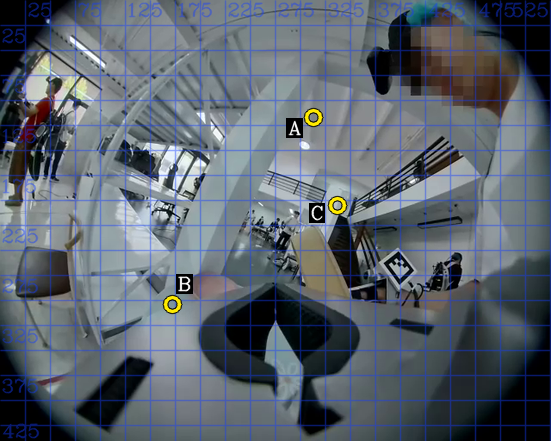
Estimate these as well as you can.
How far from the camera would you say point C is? 2.37 meters
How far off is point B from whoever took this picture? 0.34 meters
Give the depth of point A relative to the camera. 4.94 meters
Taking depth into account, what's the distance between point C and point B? 2.63 meters
